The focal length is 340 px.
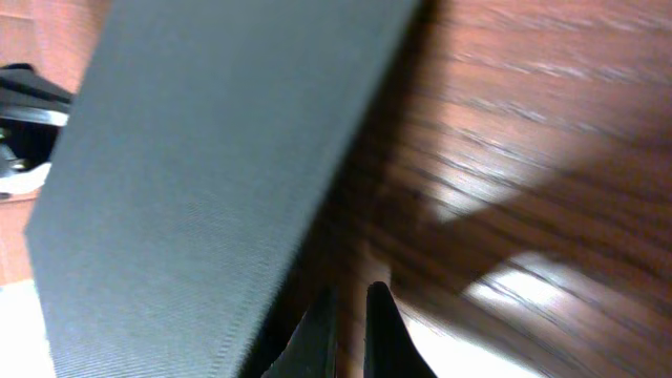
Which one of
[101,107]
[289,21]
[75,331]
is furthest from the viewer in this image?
[101,107]

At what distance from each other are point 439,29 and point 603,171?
43 mm

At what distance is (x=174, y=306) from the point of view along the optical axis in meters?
0.091

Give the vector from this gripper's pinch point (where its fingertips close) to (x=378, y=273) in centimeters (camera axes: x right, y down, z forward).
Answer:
(1.4, -0.8, 1.1)

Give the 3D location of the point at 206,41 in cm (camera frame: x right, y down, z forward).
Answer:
(-4.1, -4.8, 11.0)

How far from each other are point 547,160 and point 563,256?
0.019 m

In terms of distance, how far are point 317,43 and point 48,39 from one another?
671mm

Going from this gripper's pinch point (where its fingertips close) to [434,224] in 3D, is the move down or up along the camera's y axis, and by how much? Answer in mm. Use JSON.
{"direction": "up", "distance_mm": 26}

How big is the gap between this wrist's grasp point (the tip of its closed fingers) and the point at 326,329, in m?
0.026

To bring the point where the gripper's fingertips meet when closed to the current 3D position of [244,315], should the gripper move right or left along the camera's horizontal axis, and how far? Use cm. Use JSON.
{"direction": "left", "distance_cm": 2.0}

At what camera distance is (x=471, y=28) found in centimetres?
7.0

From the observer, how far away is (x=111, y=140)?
5.66 inches

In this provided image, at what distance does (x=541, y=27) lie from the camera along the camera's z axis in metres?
0.061

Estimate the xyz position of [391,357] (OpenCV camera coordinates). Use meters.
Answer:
(0.011, 0.031, 0.062)

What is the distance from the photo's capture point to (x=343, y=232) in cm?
11.3

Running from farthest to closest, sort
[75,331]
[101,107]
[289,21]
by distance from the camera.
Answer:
[101,107], [75,331], [289,21]

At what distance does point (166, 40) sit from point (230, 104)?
0.059m

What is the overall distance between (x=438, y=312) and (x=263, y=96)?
0.243 feet

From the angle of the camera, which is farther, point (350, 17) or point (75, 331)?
point (75, 331)

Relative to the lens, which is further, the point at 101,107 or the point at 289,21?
the point at 101,107

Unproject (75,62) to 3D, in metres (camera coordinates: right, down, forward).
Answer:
(-0.317, -0.154, 0.414)

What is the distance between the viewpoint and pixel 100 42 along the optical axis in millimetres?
181

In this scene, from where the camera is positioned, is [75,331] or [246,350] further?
[75,331]

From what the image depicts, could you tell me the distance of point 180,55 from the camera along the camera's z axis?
0.395ft

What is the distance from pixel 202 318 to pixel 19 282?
3.436 ft

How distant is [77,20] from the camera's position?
0.356 metres

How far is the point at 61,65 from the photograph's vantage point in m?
0.502
